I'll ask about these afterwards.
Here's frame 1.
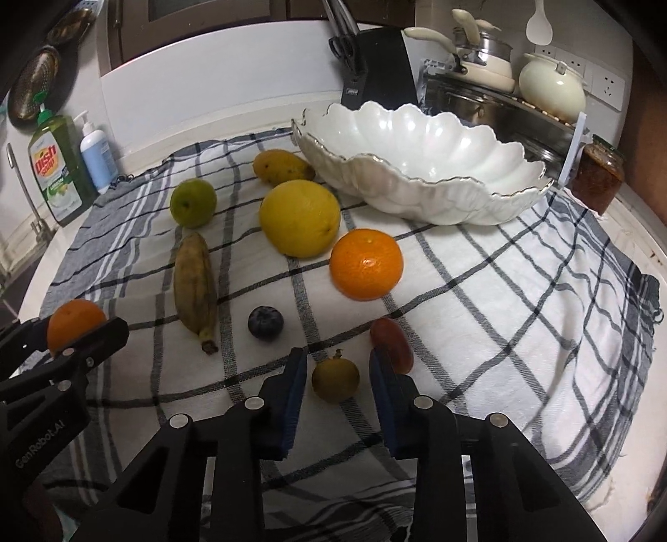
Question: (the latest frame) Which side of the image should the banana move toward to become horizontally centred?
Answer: Right.

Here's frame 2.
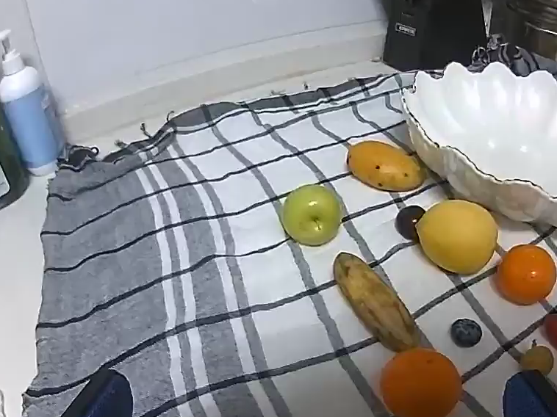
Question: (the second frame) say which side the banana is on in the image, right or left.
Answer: Right.

